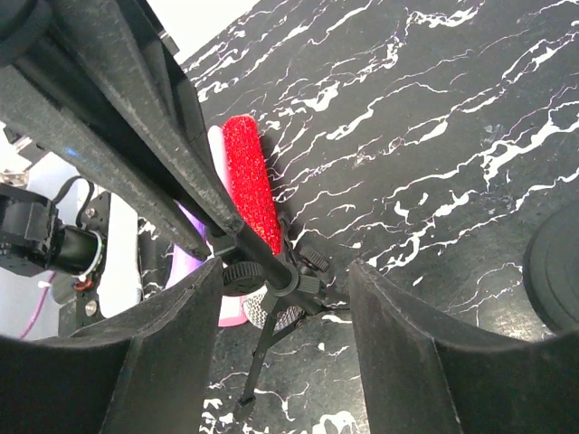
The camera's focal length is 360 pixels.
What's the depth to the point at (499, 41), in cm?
It's about 31.1 centimetres away.
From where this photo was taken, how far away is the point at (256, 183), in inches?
13.5 inches or so.
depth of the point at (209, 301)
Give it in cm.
It's 12.1 centimetres away.
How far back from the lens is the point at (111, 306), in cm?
Somewhere near 40.4 centimetres.
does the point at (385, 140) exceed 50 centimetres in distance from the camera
no
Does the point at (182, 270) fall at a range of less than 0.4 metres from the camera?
yes
